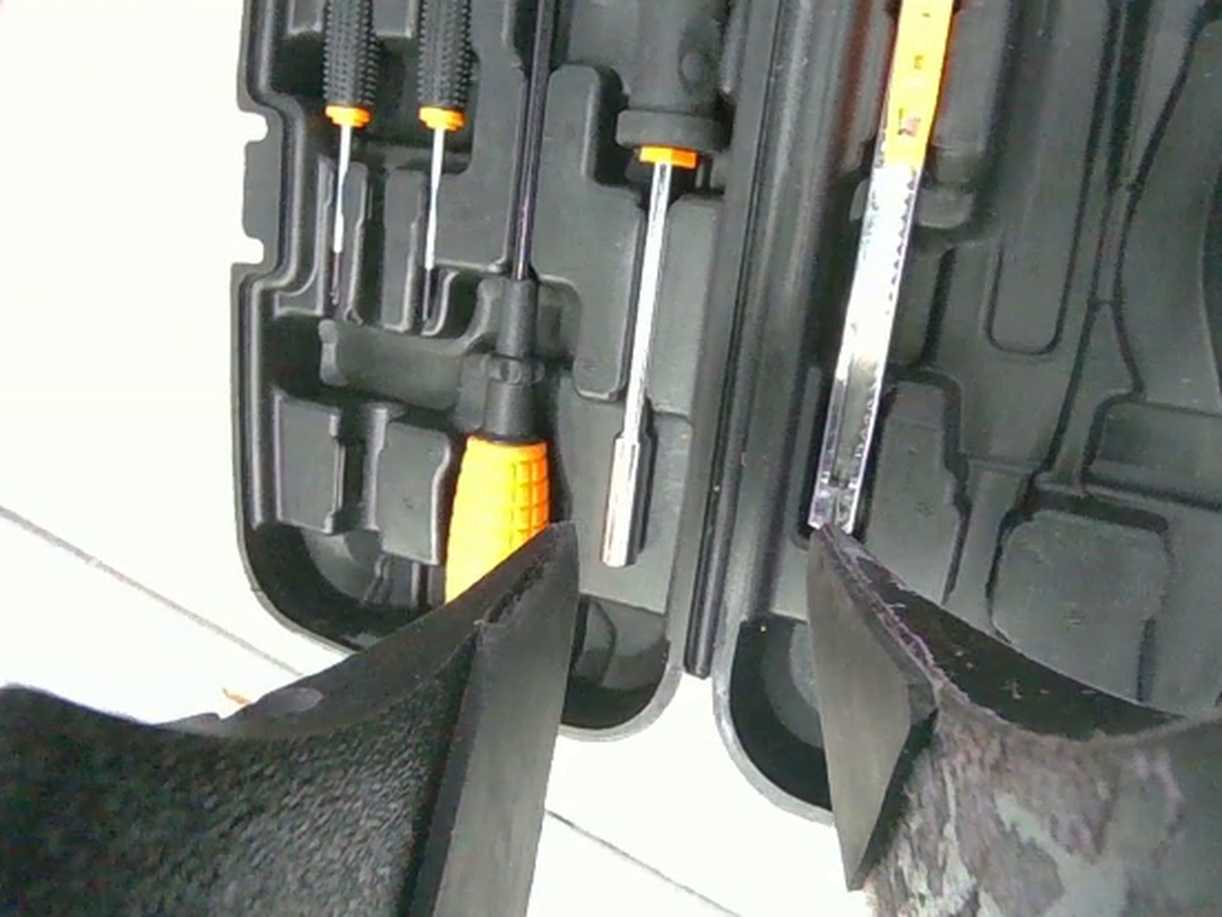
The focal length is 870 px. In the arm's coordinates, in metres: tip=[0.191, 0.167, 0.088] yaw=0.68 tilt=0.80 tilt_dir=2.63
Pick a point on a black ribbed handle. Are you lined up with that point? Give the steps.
Black ribbed handle: at (348, 56)
Spot straight below the gripper: (773, 484)
Offset right in the picture ≈ -0.116 m
Offset up in the picture ≈ 0.106 m
Picture right, in the arm's axes = (cos(yaw), sin(yaw)) = (cos(0.68), sin(0.68)) = (0.778, 0.629)
Picture up, in the arm's axes = (-sin(yaw), cos(yaw)) = (-0.629, 0.778)
Move = offset right * picture right + offset up * picture up = -0.116 * (0.778, 0.629) + 0.106 * (-0.629, 0.778) = (-0.157, 0.010) m
Goal = tip + move = (0.191, 0.167) + (-0.157, 0.010) = (0.034, 0.177) m
Distance to move = sqrt((-0.157)^2 + 0.010^2) = 0.157 m
Lined up (within 0.02 m)? 0.157 >= 0.02, so no
